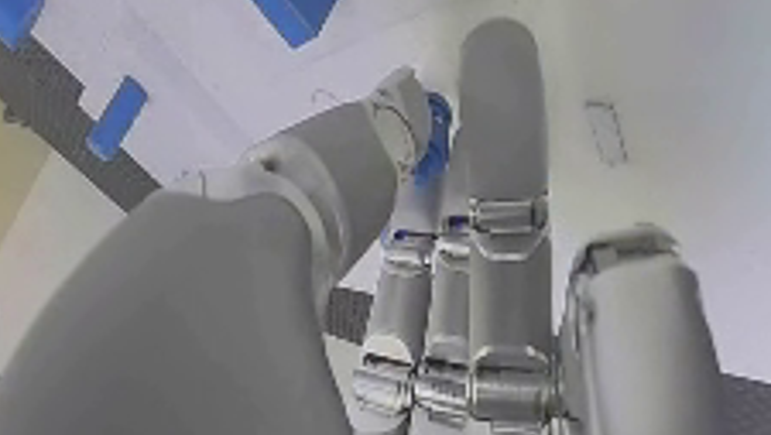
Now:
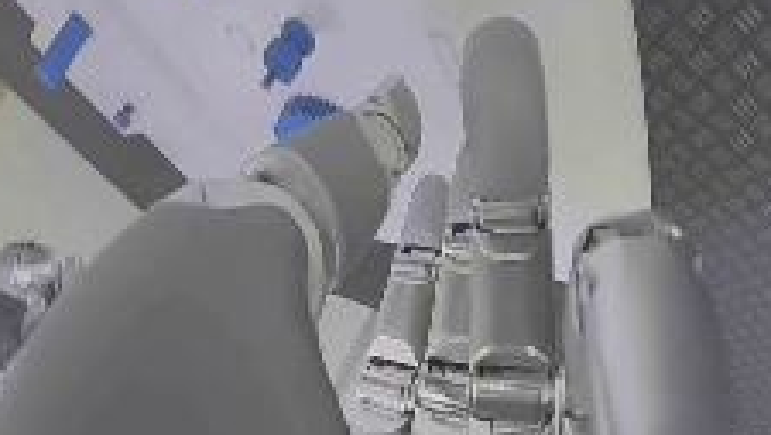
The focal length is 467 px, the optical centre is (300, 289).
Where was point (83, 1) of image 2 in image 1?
[140, 64]
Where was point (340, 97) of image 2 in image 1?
hidden
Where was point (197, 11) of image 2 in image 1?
[282, 76]
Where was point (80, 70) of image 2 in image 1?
[137, 139]
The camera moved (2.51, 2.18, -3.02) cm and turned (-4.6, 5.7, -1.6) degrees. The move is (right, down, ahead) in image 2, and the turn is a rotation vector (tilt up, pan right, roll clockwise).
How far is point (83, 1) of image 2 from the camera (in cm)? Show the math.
Same point in image 1: (140, 64)
Lens distortion: too large to triangulate
Depth ≈ 22.8 cm
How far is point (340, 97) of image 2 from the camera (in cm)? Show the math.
Same point in image 1: hidden, so can't triangulate
Depth ≈ 19.6 cm
